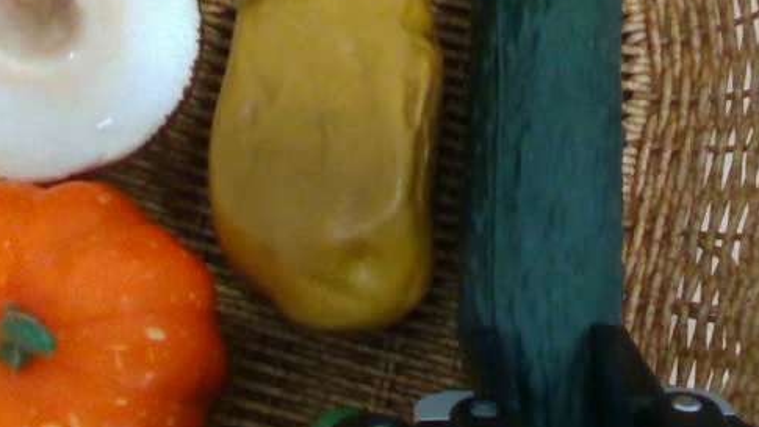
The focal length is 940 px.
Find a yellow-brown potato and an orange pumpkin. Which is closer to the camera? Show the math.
Yellow-brown potato: at (326, 141), depth ≈ 21.7 cm
Orange pumpkin: at (43, 337), depth ≈ 18.8 cm
Comparison: 18.8 < 21.7
Closer: orange pumpkin
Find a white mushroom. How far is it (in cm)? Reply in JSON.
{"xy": [43, 35], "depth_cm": 22.2}
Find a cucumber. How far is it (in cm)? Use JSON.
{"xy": [543, 197], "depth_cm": 21.0}
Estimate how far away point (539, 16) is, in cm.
22.5
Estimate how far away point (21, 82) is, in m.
0.232
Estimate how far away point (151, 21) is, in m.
0.236
